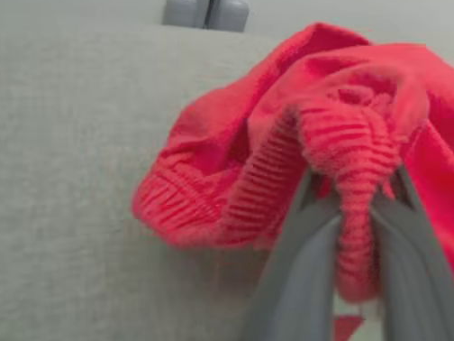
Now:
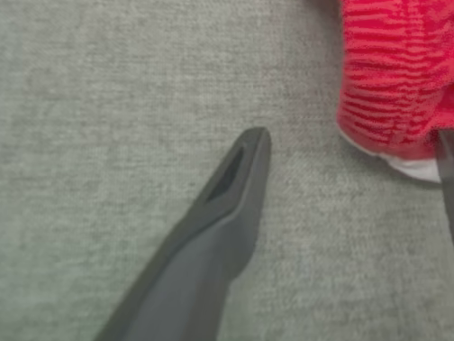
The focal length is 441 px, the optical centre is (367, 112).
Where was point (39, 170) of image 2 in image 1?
out of view
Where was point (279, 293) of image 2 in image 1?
out of view
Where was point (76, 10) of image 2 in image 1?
out of view
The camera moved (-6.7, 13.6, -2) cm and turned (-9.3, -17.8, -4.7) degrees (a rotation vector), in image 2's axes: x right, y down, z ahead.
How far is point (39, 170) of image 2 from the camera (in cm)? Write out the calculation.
Match in image 1: out of view, so can't triangulate
Depth by eye ≈ 9.5 cm
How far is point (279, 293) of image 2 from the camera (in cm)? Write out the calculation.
Match in image 1: out of view, so can't triangulate
Depth by eye ≈ 9.5 cm
